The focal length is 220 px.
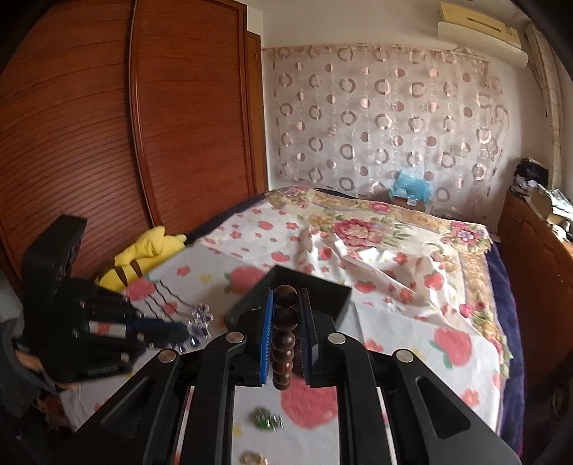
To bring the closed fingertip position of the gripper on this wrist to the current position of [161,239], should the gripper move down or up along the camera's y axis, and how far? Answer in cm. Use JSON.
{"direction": "up", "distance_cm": 4.3}

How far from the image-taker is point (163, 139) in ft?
2.583

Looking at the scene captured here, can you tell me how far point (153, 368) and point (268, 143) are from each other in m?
2.444

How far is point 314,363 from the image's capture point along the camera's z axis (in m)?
0.070

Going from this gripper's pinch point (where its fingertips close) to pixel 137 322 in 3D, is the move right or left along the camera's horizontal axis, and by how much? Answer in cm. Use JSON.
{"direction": "left", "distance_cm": 13.7}

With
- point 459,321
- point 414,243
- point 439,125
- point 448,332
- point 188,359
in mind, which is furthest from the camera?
point 439,125

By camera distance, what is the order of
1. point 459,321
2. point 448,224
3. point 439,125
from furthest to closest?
point 439,125 > point 448,224 > point 459,321

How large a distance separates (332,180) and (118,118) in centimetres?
189.3

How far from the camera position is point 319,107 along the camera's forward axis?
5.822 ft

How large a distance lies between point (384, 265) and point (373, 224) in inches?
14.48

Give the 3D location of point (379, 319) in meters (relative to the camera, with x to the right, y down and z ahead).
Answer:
(0.145, 0.121, 0.305)

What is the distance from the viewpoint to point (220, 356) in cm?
6.7

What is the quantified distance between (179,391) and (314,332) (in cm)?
5.8

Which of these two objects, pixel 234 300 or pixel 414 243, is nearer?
pixel 234 300

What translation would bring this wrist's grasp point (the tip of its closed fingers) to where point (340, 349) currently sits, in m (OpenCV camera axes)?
(0.019, 0.003, -0.058)

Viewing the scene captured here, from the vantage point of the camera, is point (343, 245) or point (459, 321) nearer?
point (459, 321)

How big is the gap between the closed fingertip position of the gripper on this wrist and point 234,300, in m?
0.255

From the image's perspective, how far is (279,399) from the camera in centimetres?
21.2

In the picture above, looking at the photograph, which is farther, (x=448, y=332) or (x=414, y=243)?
(x=414, y=243)

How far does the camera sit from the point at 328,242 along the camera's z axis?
0.961 m

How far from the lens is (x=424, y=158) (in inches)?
61.13

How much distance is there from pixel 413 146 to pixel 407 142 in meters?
0.063

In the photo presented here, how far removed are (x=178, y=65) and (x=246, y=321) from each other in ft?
3.715

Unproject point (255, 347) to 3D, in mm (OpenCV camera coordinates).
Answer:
(-11, 41, 77)

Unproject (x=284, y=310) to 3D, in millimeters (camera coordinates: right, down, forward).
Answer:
(-1, 37, 115)

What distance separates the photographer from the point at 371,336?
0.281 m

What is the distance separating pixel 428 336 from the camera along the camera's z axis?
26.0 cm
